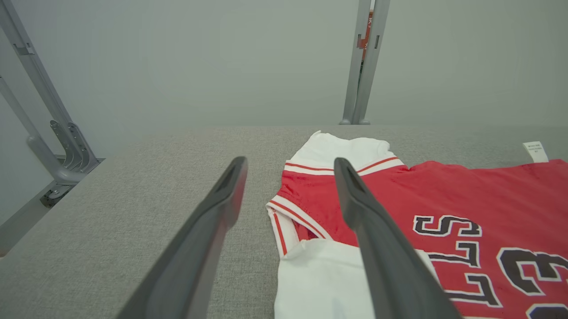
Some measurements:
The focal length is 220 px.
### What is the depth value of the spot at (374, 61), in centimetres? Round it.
About 63 cm

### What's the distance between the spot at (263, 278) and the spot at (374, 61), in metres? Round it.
About 0.65 m

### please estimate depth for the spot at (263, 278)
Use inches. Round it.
About 7 in

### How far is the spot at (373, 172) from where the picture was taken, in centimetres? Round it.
About 28 cm

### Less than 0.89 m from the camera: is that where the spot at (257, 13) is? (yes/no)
Yes

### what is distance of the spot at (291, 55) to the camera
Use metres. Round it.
About 0.63 m

